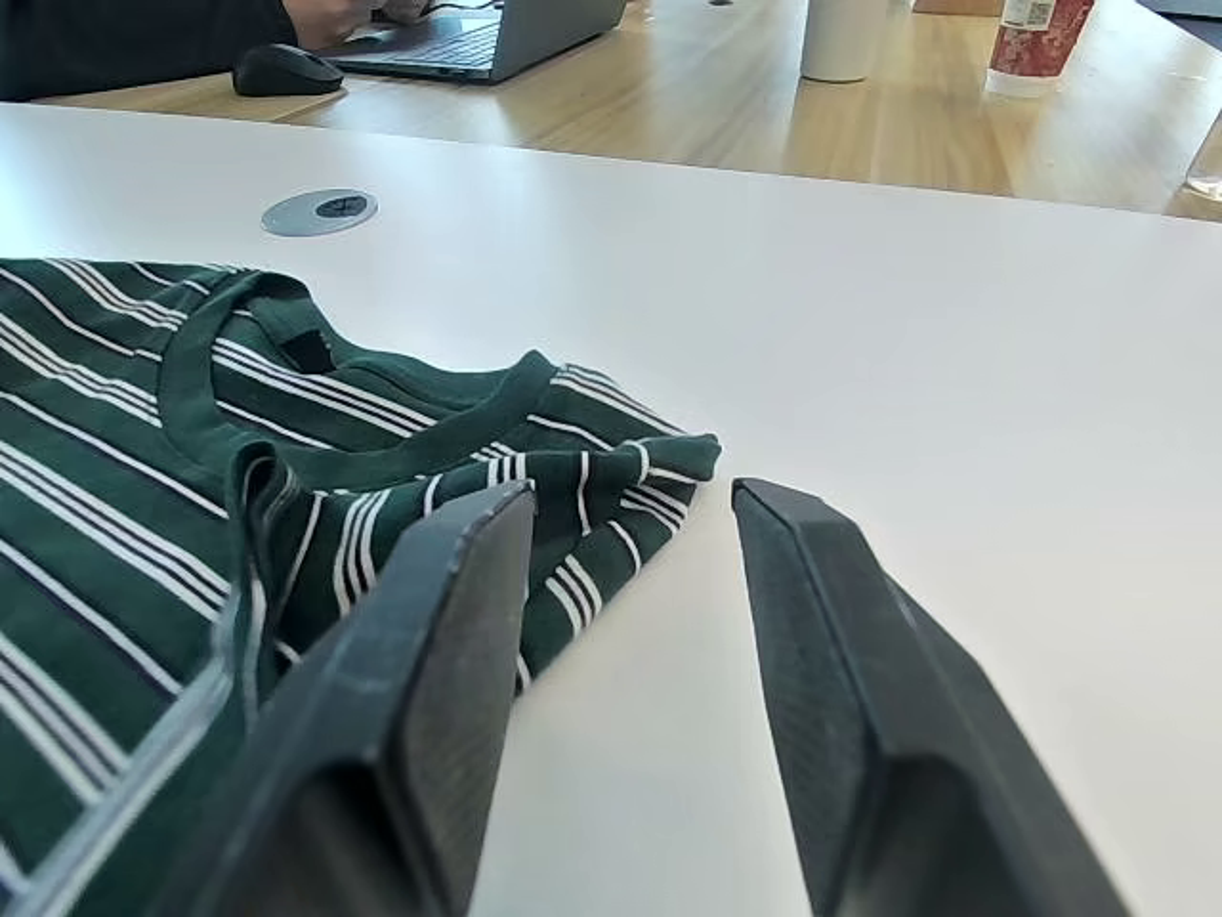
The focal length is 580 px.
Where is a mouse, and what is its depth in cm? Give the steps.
Location: (270, 67)
Endpoints: (233, 70), (338, 70)
Span in the image = 338 - 233 = 105 px
Actual span ≈ 8.9 cm
Distance from the camera = focal length · actual span / span in the image = 580 · 8.9 / 105 = 49.2 cm
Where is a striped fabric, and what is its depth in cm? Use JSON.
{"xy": [235, 421], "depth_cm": 19.1}
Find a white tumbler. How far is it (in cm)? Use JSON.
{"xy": [842, 27], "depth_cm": 48.1}
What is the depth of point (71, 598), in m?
0.144
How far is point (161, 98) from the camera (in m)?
0.521
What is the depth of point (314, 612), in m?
0.143
